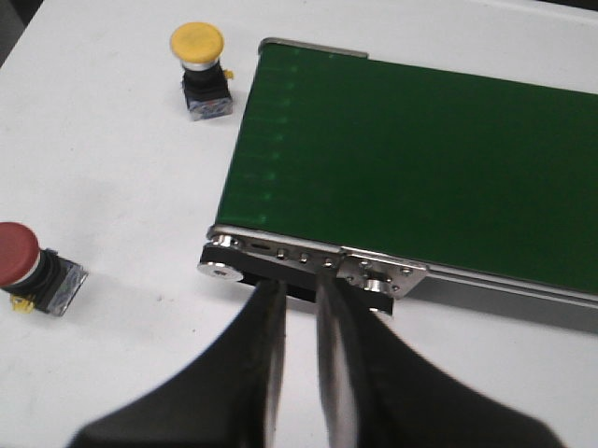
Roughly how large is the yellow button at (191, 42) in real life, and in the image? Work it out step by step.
Physical size ≈ 3.7 cm
Edge pixels: (171, 42), (223, 42)
Size in pixels = 223 − 171 = 52 px
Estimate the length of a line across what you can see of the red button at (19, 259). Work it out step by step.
Physical size ≈ 3.1 cm
Edge pixels: (19, 224), (19, 279)
Size in pixels = 279 − 224 = 55 px
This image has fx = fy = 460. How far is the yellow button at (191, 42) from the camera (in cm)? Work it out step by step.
Distance = focal length × physical size ÷ size in pixels = 460 × 3.7 ÷ 52 = 32.7 cm
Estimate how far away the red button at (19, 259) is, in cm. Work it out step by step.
Distance = focal length × physical size ÷ size in pixels = 460 × 3.1 ÷ 55 = 25.9 cm
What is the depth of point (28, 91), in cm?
39.5
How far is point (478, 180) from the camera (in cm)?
29.8
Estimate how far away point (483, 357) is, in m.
0.318
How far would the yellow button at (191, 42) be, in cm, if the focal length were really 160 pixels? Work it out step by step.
Distance = focal length × physical size ÷ size in pixels = 160 × 3.7 ÷ 52 = 11.4 cm
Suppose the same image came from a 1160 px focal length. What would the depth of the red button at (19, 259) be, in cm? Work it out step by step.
Distance = focal length × physical size ÷ size in pixels = 1160 × 3.1 ÷ 55 = 65.4 cm
